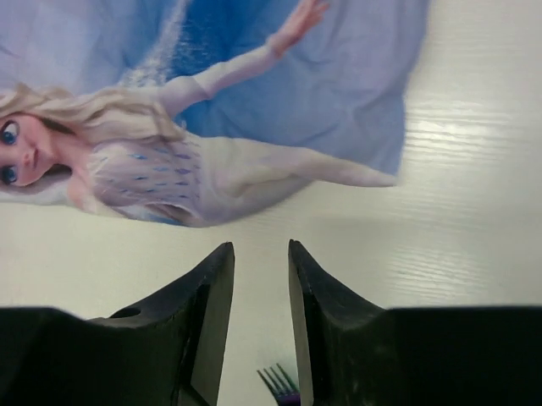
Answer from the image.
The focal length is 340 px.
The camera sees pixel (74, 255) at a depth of 11.4 inches.
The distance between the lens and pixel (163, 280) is 10.6 inches.
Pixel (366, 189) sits 8.7 inches from the camera.
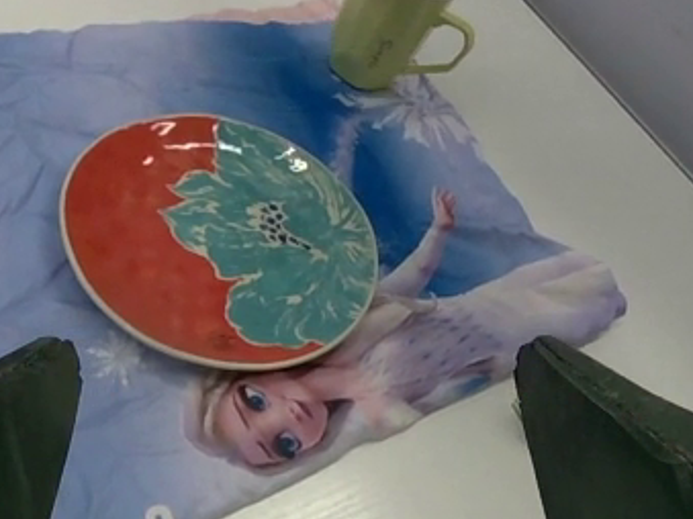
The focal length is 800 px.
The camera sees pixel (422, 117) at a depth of 28.0 inches.
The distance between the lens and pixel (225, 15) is 28.0 inches.
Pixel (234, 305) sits 20.1 inches from the camera.
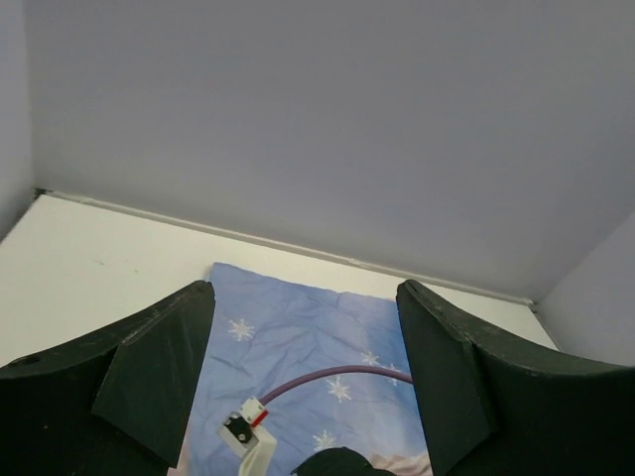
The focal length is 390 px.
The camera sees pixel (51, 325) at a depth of 18.9 inches.
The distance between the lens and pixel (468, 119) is 26.9 inches.
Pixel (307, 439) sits 19.1 inches from the camera.
